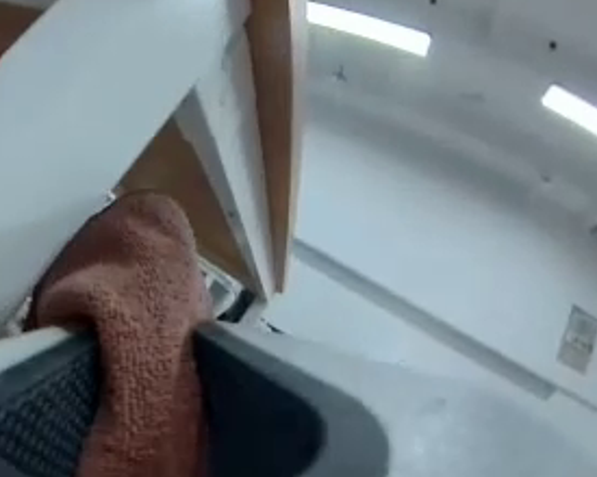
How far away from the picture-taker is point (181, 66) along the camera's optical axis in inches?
4.39

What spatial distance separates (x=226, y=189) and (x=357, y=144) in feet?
11.582

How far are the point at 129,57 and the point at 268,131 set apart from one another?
167 mm

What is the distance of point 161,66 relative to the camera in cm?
10.2

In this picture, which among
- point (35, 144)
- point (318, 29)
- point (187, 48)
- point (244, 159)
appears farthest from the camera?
point (318, 29)

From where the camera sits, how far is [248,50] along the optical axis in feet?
0.557

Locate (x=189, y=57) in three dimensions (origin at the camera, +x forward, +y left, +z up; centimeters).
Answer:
(11.3, 3.9, 7.2)

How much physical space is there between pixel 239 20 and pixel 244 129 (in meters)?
0.092

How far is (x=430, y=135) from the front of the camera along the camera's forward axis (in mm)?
3524

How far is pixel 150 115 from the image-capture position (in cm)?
11.0

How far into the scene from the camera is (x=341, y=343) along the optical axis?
320.5 centimetres

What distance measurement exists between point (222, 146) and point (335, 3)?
10.854 ft

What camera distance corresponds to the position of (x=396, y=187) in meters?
3.487

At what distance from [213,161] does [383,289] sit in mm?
3251

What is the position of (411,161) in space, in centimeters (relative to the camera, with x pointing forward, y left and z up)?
(355.2, -119.9, 75.1)

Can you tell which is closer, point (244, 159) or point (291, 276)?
point (244, 159)

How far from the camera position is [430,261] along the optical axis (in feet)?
10.915

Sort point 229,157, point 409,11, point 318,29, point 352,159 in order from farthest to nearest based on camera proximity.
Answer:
point 352,159, point 318,29, point 409,11, point 229,157

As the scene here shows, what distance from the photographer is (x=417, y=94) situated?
3.291 metres

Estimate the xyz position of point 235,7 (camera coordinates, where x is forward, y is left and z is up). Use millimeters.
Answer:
(125, 21, 103)

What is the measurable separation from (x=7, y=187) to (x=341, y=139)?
146.25 inches

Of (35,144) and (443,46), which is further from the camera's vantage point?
(443,46)

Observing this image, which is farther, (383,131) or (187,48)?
(383,131)
